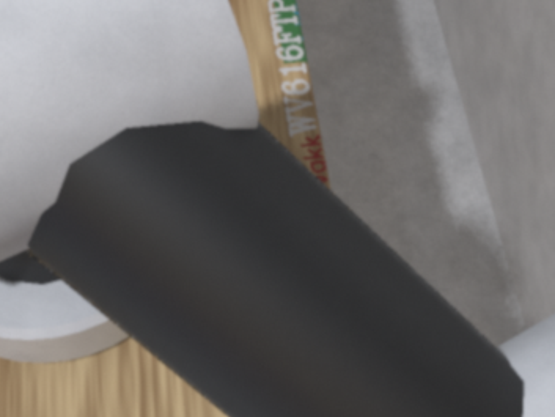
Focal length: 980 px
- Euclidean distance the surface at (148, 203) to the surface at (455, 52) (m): 1.38
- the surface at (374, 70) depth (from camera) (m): 1.64
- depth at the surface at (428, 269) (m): 1.42
